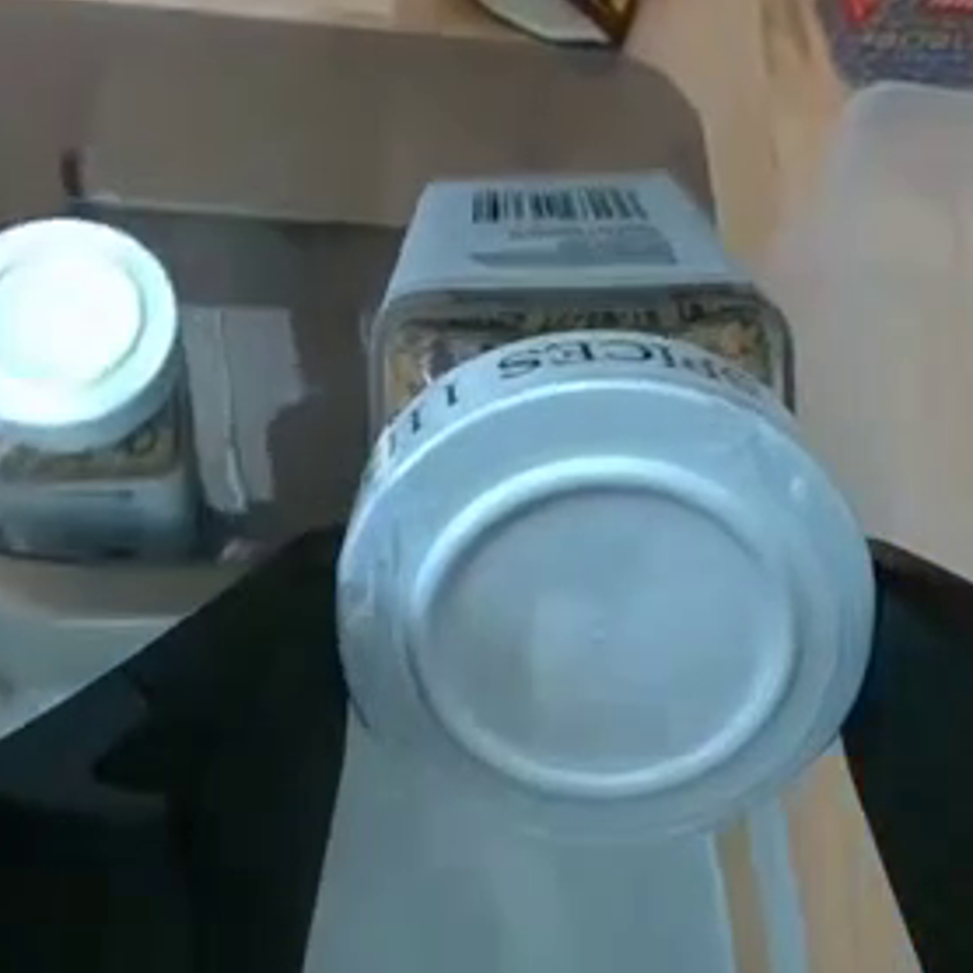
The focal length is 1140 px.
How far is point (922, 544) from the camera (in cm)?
35.7
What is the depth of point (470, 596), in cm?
9.2
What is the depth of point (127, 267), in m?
0.22
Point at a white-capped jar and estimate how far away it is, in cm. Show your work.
Position in the image: (603, 575)
Opposite edges: (341, 584), (869, 584)
Span in the image = 869 − 341 = 528 px
True span ≈ 4.3 cm
Depth = focal length × true span ÷ span in the image = 1140 × 4.3 ÷ 528 = 9.3 cm
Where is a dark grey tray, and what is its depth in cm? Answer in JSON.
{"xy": [239, 134], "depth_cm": 37.2}
